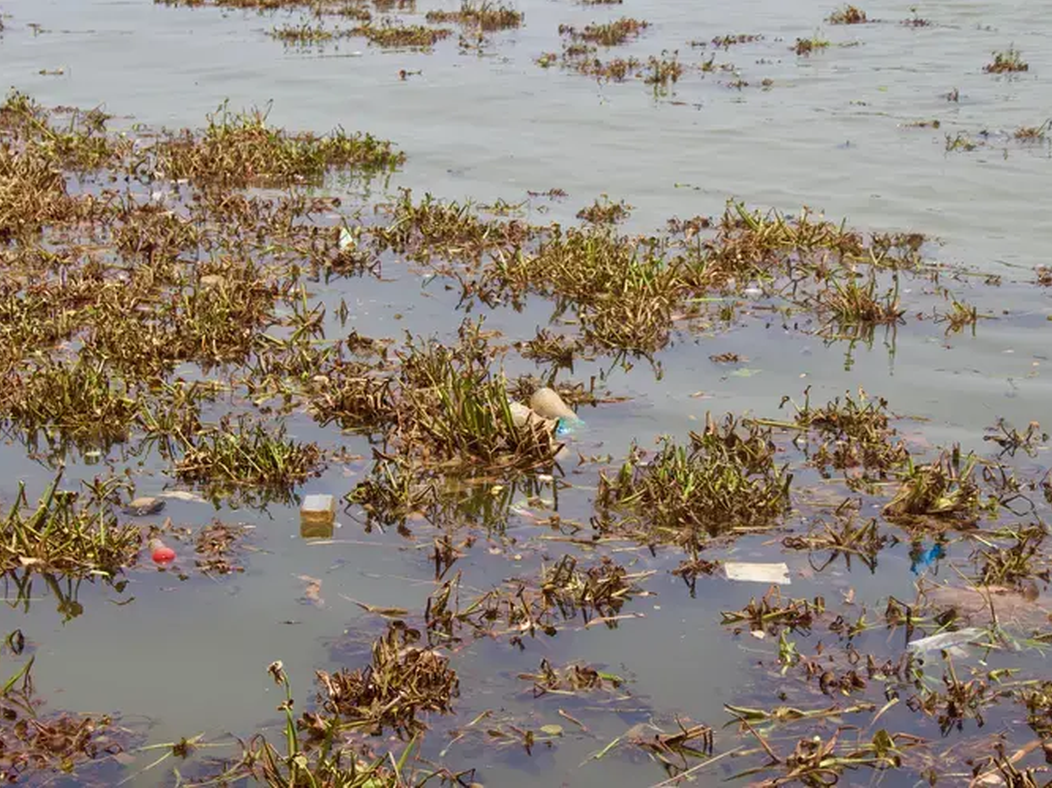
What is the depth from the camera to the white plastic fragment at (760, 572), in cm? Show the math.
Opposite edges: (723, 572), (789, 574)
True size across the line of sight ≈ 28.3 cm
Size in pixels = √((789 - 723)² + (574 - 572)²) = 66 px
Focal length ≈ 1330 px
Distance = focal length · true size / size in pixels = 1330 · 28.3 / 66 = 570.3 cm
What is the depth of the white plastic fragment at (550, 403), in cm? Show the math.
Opposite edges: (538, 388), (569, 418)
True size across the line of sight ≈ 24.1 cm
Size in pixels = √((569 - 538)² + (418 - 388)²) = 43 px
Distance = focal length · true size / size in pixels = 1330 · 24.1 / 43 = 745.4 cm
